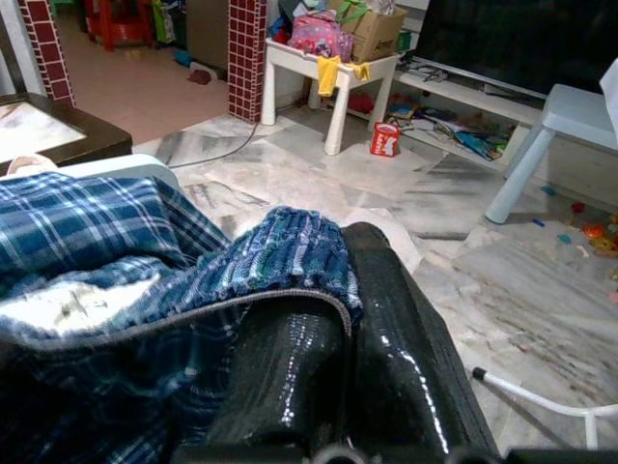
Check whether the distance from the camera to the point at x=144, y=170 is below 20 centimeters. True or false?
false

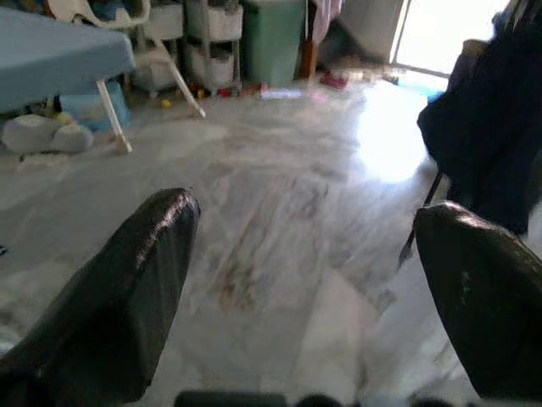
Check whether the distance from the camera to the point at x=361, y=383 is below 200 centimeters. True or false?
true

